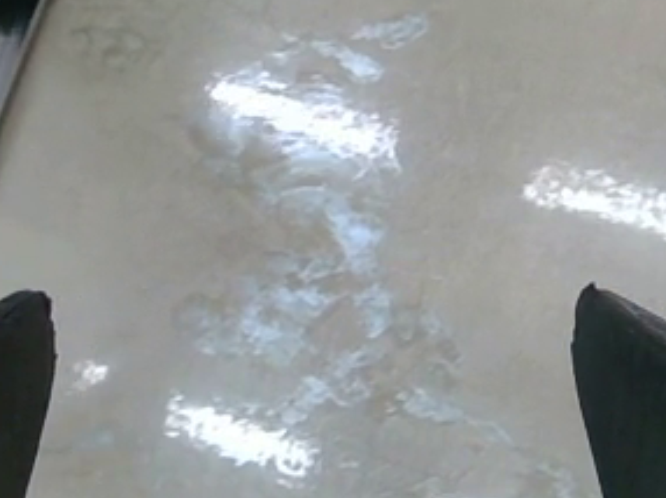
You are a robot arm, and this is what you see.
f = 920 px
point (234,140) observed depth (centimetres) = 40
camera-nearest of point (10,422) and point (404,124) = point (10,422)
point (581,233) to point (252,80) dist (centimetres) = 15
